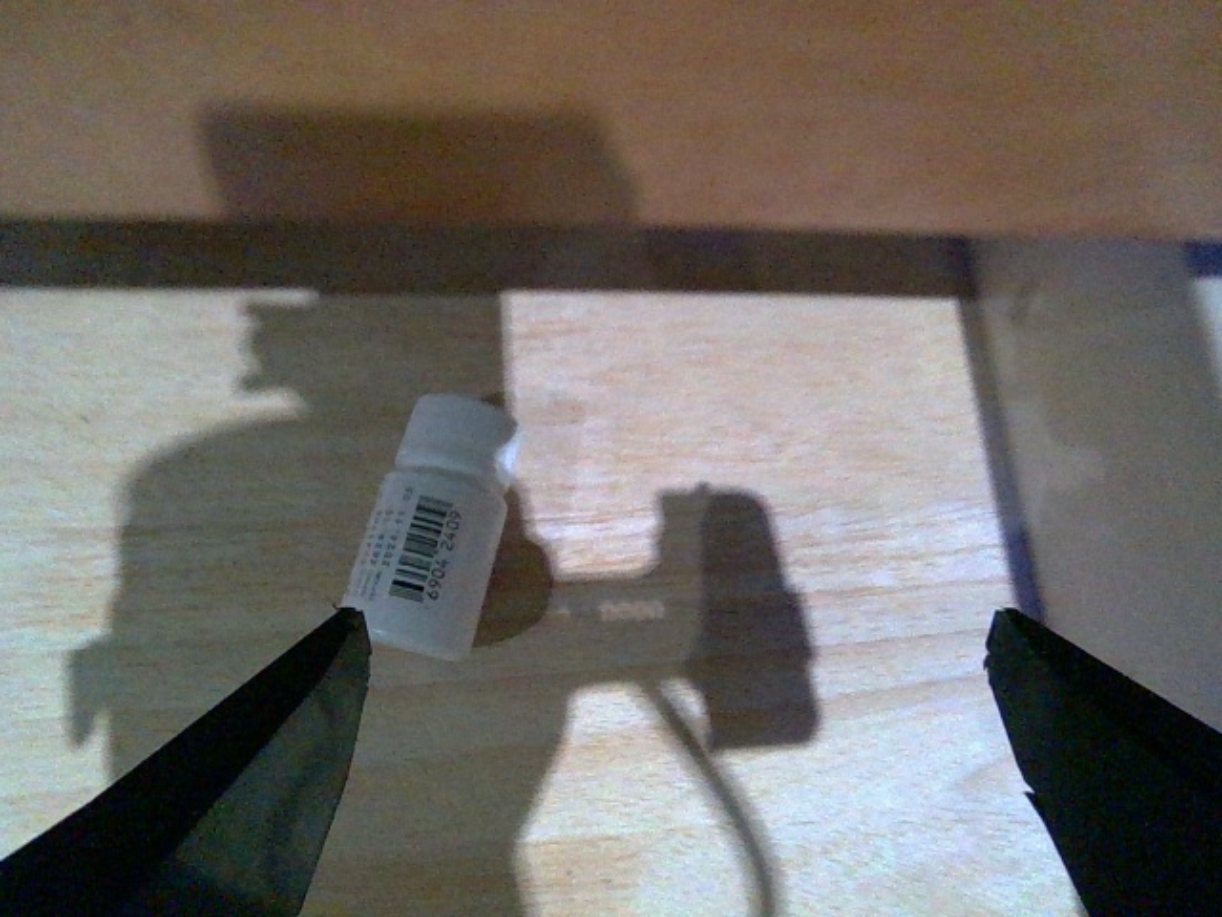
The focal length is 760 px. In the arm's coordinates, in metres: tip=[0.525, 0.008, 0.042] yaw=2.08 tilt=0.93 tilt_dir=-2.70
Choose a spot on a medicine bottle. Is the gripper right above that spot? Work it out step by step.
Medicine bottle: pixel (436, 545)
Where the gripper would land: (606, 707)
Offset right in the picture ≈ -0.039 m
Offset up in the picture ≈ 0.028 m
Picture right, in the arm's axes = (cos(yaw), sin(yaw)) = (cos(2.08), sin(2.08)) = (-0.487, 0.873)
Picture up, in the arm's axes = (-sin(yaw), cos(yaw)) = (-0.873, -0.487)
Move = offset right · picture right + offset up · picture up = -0.039 · (-0.487, 0.873) + 0.028 · (-0.873, -0.487) = (-0.005, -0.048) m
New position = tip + move = (0.525, 0.008) + (-0.005, -0.048) = (0.520, -0.040) m
Distance to move = √((-0.005)² + (-0.048)²) = 0.048 m
Lined up (within 0.02 m)? 0.048 ≥ 0.02, so no
